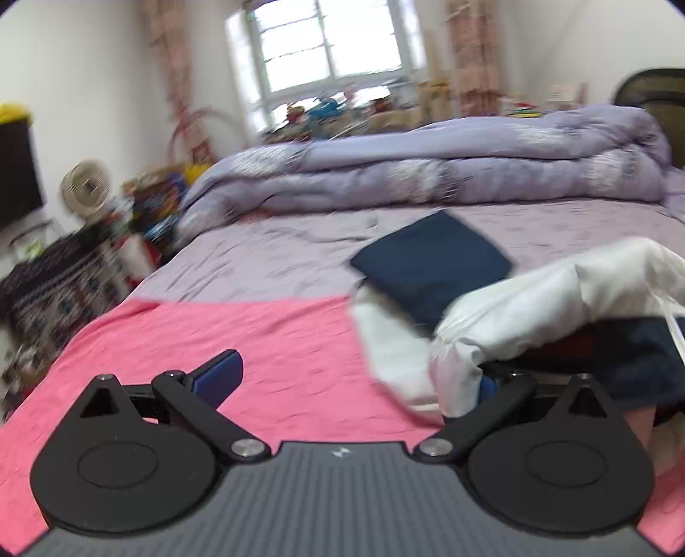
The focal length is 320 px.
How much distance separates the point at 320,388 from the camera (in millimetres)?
339

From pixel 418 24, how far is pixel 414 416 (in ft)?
8.402

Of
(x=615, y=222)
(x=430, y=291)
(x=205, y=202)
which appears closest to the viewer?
(x=430, y=291)

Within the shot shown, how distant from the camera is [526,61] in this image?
1.664 metres

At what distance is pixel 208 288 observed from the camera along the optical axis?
641 mm

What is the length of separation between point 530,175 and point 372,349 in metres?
0.757

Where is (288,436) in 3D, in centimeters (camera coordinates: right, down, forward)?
(-5.4, 15.3, 28.1)

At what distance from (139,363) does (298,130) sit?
2.687m

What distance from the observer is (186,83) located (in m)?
1.942

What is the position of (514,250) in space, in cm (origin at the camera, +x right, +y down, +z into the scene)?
(34.9, -5.8, 58.6)

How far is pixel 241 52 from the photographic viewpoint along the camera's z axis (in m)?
2.144

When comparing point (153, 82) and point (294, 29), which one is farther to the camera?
point (294, 29)

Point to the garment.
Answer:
(432, 262)

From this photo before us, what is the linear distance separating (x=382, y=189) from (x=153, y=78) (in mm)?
2415

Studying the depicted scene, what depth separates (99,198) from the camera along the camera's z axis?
1.141 meters

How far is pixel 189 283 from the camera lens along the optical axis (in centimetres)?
67.8

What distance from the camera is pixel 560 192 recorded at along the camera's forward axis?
779mm

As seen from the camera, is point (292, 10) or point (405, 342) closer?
point (405, 342)
